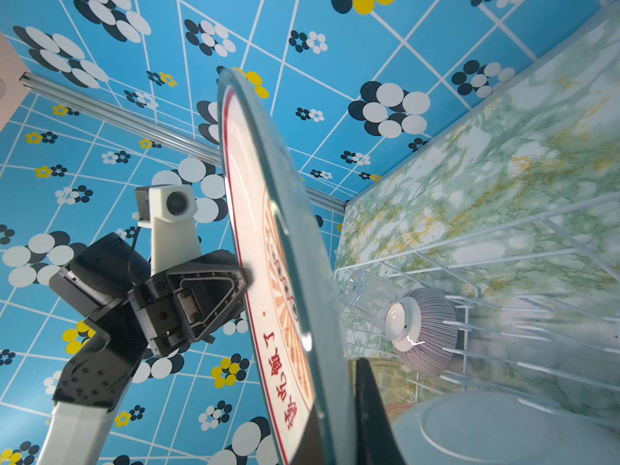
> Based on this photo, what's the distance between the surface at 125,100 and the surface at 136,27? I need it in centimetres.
28.7 cm
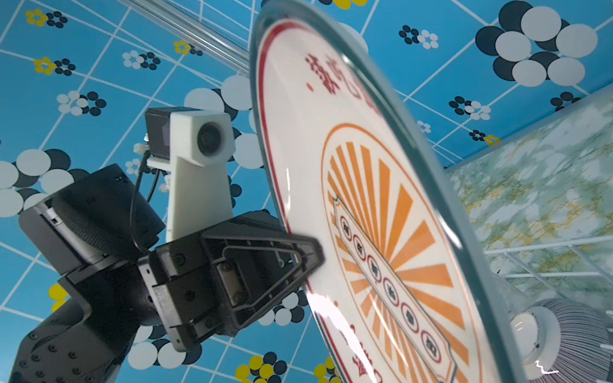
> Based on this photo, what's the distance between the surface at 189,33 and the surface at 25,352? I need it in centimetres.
70.6 cm
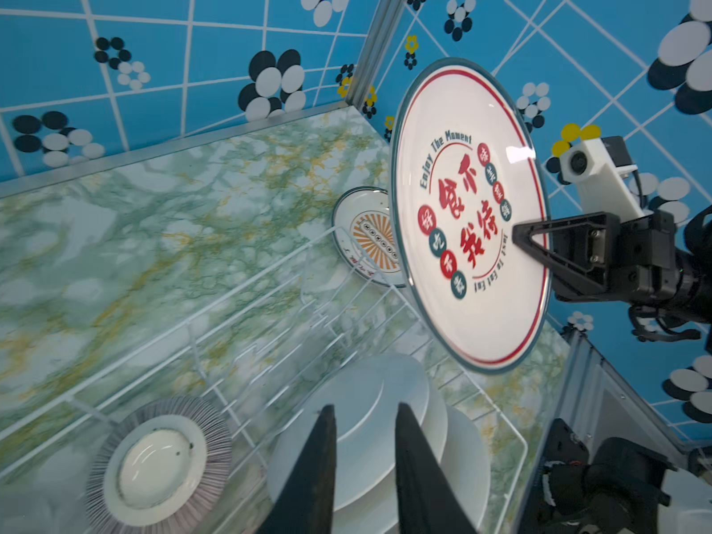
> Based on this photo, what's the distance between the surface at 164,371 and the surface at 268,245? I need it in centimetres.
19.9 cm
